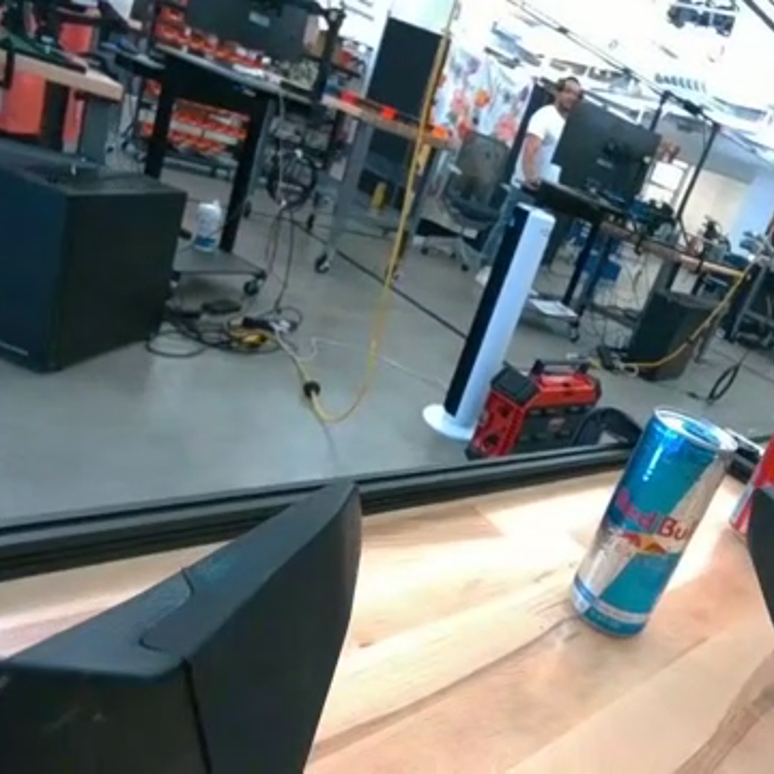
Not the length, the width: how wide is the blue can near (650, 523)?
Roughly 4.9cm
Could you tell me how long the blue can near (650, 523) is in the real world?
Roughly 13.7cm
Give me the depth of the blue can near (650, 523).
Roughly 39.2cm
